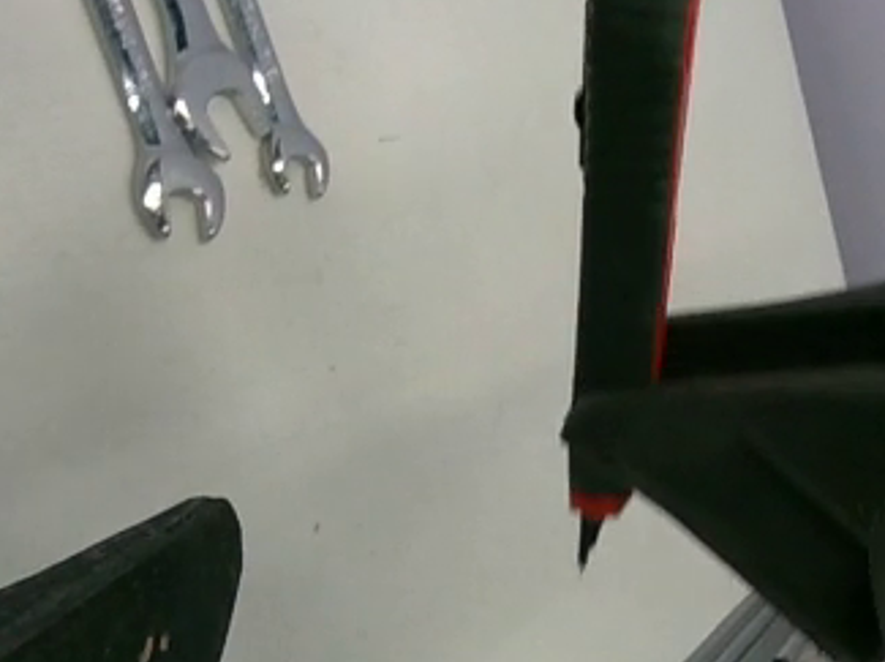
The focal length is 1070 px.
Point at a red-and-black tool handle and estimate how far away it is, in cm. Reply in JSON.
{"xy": [644, 6], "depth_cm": 16.3}
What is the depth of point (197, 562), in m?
0.136
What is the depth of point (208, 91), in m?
0.337
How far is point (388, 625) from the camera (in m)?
0.378
